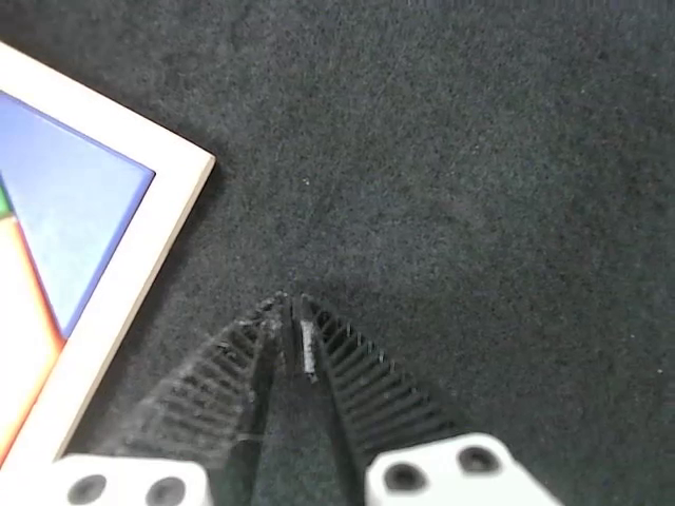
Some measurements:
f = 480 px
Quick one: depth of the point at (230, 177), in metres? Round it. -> Approximately 0.13 metres.
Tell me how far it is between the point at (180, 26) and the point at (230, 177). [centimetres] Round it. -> Close to 4 centimetres.
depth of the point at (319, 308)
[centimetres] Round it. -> About 12 centimetres.
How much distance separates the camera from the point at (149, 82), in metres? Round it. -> The depth is 0.12 metres.
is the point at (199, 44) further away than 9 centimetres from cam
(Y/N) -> Y.
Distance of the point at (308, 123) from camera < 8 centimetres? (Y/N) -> N.
